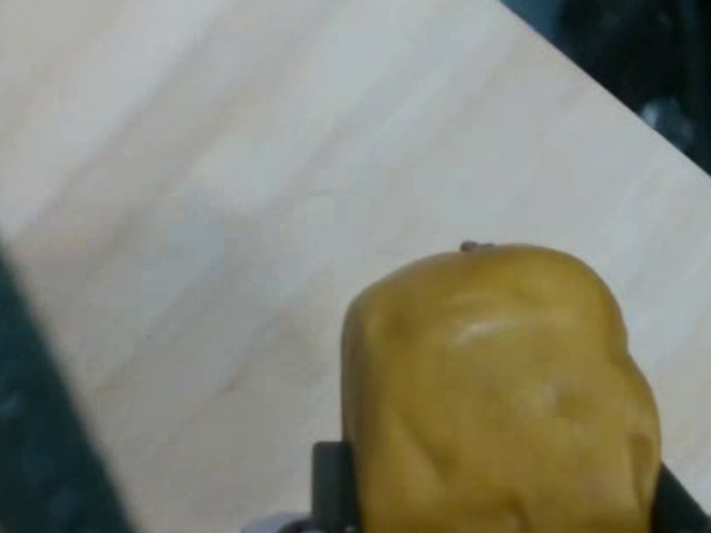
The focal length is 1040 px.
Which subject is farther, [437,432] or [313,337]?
[313,337]

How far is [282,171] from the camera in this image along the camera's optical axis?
0.31m

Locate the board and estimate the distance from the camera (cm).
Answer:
[223, 152], 31.3 cm

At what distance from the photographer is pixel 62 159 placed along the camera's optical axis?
1.010ft

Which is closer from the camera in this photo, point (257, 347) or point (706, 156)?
point (257, 347)

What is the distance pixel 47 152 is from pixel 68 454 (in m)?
0.09

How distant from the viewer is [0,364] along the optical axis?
26.6 cm

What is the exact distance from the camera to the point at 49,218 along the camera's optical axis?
0.30 meters

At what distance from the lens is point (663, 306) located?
318 millimetres

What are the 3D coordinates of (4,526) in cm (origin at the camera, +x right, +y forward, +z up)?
(-9.0, 26.2, -6.7)

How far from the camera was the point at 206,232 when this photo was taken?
1.014ft

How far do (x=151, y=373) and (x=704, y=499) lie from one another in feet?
0.55

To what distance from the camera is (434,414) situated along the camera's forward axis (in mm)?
154

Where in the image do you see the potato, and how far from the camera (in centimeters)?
[501,437], 15.3 centimeters

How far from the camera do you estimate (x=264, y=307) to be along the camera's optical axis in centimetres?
30.7

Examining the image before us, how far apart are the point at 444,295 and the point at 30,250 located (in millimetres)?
178

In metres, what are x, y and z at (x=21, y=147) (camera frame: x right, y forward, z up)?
(-0.099, 0.307, 0.035)

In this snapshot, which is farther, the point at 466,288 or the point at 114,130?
the point at 114,130

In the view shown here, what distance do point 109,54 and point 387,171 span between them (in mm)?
91
